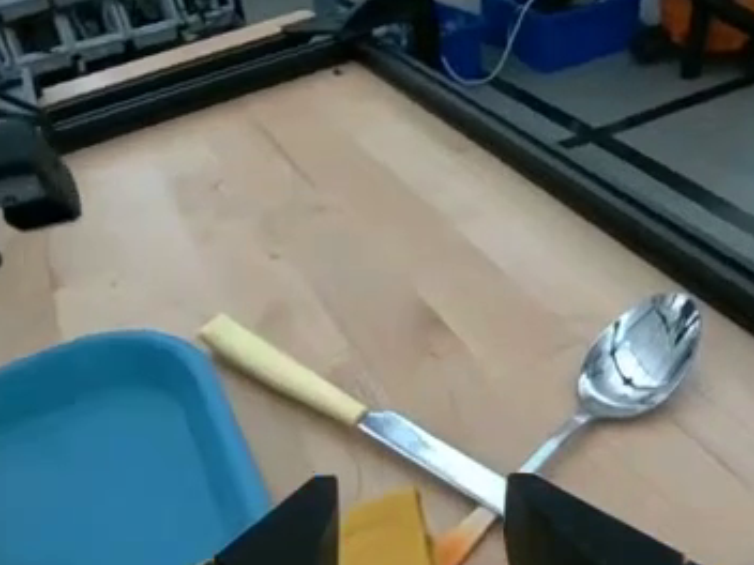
- If I want a cropped picture showing the knife near (350, 411) without the spoon near (630, 369), should I cut from the right or left side?
(A) right
(B) left
- (A)
- For a viewer looking at a mirror reflection of this photo, which item sits on the left-hand side, the spoon near (630, 369) or the knife near (350, 411)?
(A) the knife
(B) the spoon
- (B)
